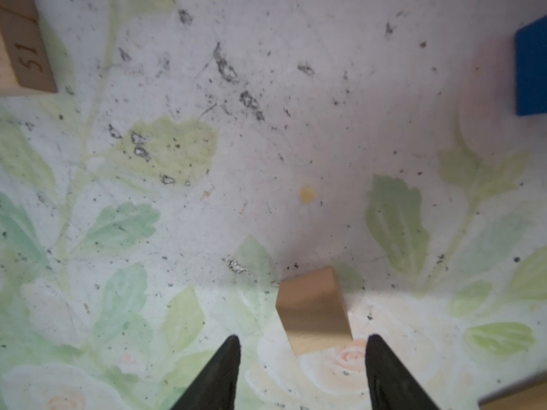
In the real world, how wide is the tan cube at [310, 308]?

Around 2.9 cm.

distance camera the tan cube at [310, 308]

Around 10.4 cm.

